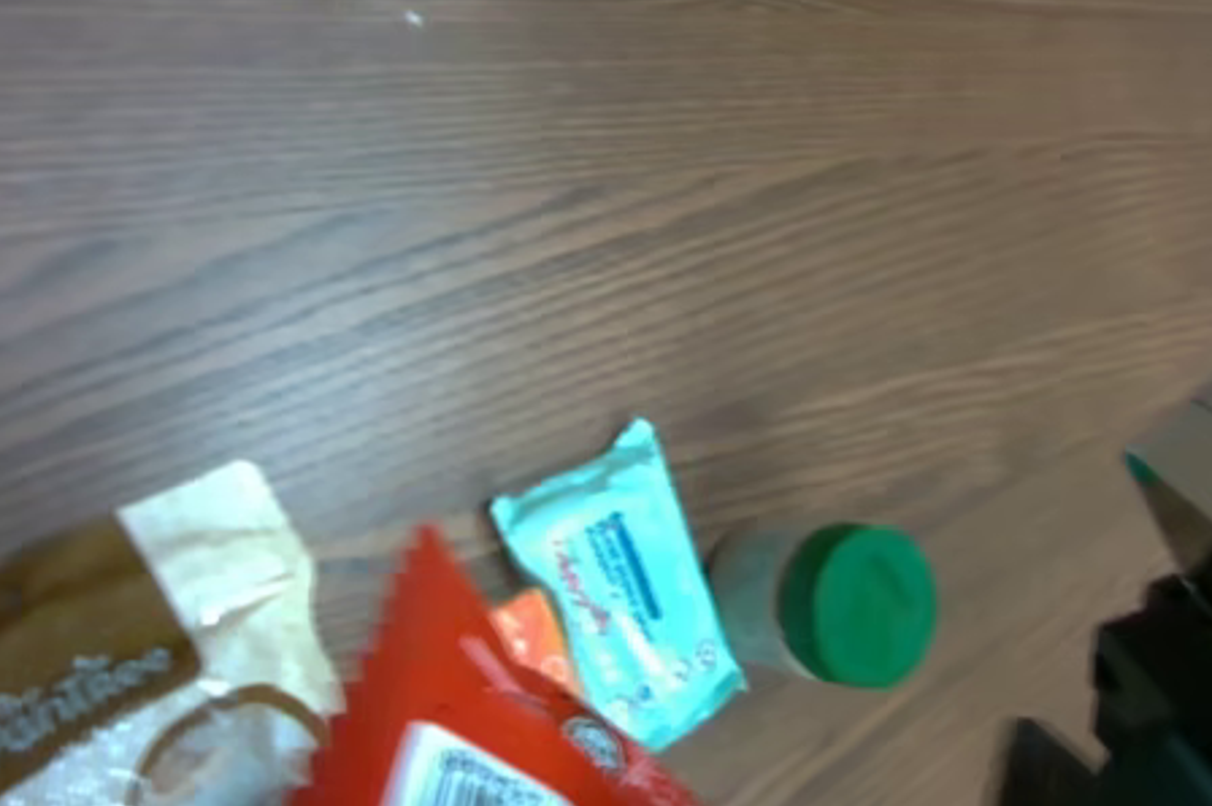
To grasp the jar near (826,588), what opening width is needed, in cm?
Approximately 6.1 cm
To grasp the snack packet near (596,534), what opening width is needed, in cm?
Approximately 6.3 cm
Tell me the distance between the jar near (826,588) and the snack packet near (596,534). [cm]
Approximately 9.4 cm
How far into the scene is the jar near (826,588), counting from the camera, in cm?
Approximately 34.0 cm
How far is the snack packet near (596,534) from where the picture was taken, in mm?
Approximately 355 mm
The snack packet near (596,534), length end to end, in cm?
Approximately 12.3 cm
